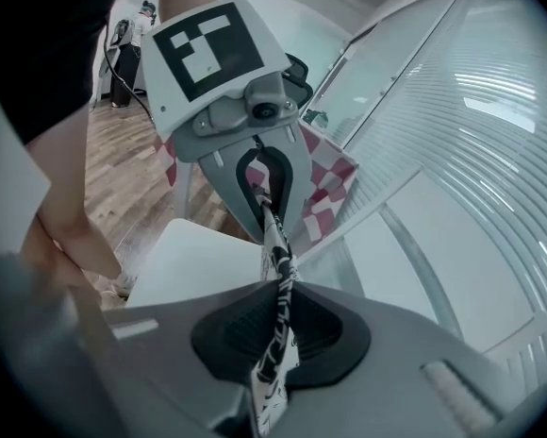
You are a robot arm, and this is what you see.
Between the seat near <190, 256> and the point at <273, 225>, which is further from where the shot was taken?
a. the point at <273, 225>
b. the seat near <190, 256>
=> b
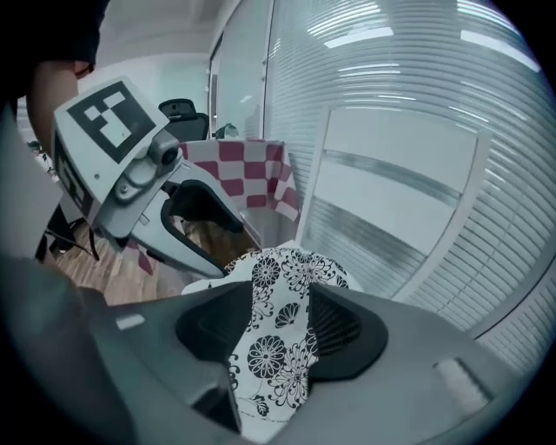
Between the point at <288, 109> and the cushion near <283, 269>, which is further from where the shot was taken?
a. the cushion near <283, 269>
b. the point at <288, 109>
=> b
